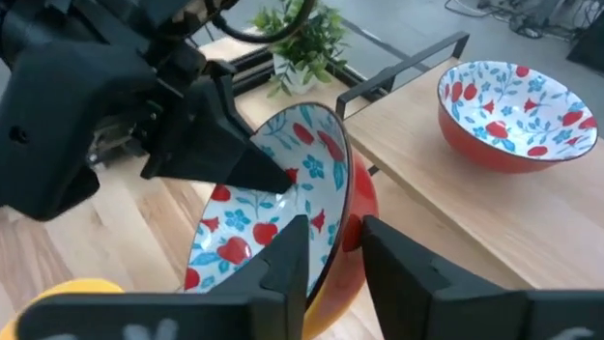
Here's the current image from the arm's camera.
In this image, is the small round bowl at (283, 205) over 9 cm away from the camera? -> Yep.
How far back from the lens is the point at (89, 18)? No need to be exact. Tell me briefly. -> About 14 cm from the camera.
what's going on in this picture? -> a black gripper is holding a patterned bowl tilted up over a wooden surface, with another patterned bowl sitting nearby.
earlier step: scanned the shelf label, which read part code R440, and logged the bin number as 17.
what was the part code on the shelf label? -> it was R440.
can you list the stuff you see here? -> two patterned bowls, part of something yellow, a green plant in a white pot, wooden surfaces, a black metal handle or frame, some cables and a black robot gripper.
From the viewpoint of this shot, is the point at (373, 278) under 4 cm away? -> Nope.
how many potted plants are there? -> there's one potted plant.
